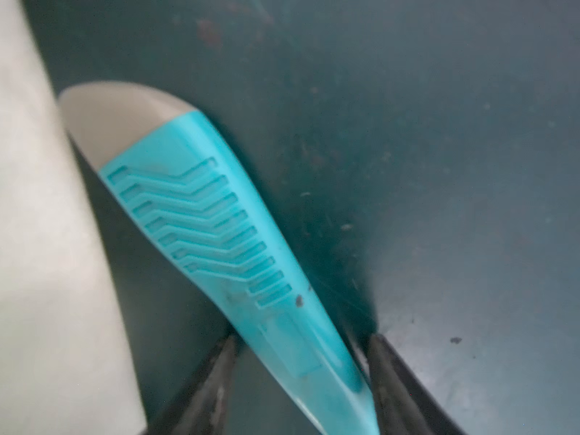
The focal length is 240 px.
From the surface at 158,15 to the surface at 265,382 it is 12 cm.
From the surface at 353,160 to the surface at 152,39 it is 7 cm.
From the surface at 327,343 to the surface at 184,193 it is 6 cm.
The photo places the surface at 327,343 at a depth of 8 cm.
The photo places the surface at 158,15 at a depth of 7 cm.
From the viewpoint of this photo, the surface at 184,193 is 7 cm away.
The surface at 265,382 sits 10 cm from the camera.
